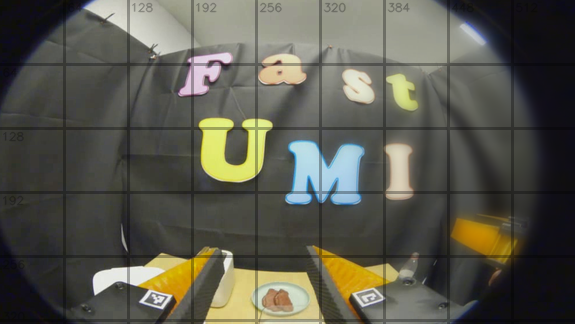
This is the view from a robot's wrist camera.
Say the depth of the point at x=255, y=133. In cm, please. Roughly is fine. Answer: 89 centimeters
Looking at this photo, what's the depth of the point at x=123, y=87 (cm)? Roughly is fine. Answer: 73 centimeters
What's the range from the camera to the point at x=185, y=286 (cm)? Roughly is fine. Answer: 8 centimeters
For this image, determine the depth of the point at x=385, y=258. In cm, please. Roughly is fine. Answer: 84 centimeters
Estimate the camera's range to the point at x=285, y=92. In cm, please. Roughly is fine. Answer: 92 centimeters
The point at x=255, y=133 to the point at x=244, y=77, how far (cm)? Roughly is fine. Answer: 40 centimeters
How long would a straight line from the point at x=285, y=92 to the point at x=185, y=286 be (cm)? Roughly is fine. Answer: 99 centimeters
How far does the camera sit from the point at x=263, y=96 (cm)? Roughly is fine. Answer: 92 centimeters
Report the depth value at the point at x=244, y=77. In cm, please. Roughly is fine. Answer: 94 centimeters
